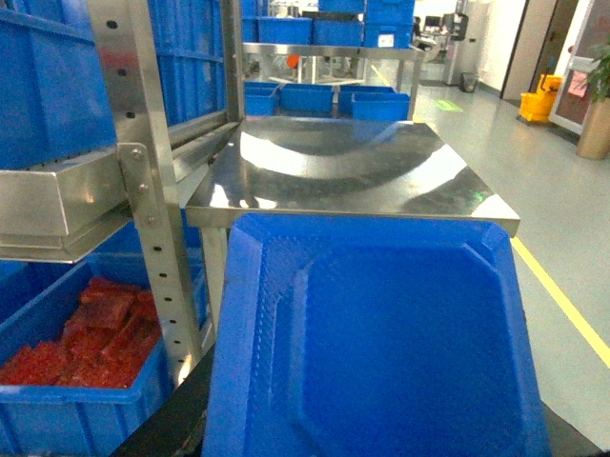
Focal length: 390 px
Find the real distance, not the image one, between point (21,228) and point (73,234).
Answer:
2 in
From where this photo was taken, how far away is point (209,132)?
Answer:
35 in
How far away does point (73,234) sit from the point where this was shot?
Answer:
17 in
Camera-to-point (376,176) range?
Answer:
30 in
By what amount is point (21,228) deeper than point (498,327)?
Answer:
13 in
